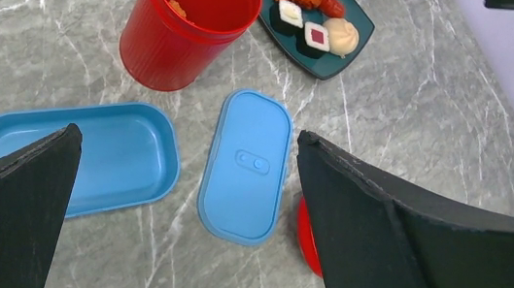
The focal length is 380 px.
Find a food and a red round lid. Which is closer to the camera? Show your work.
Food: at (343, 32), depth: about 54.6 cm
Red round lid: at (304, 235), depth: about 41.0 cm
Comparison: 41.0 < 54.6
Closer to the camera: red round lid
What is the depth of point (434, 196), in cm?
8.5
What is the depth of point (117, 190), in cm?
39.6
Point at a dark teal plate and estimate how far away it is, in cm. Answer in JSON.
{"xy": [324, 68], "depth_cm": 54.2}
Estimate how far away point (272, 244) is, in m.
0.448
